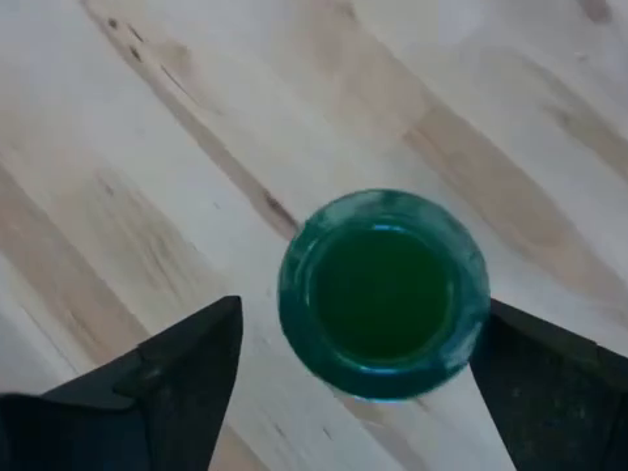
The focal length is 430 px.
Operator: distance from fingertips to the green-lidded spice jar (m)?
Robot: Roughly 0.030 m.
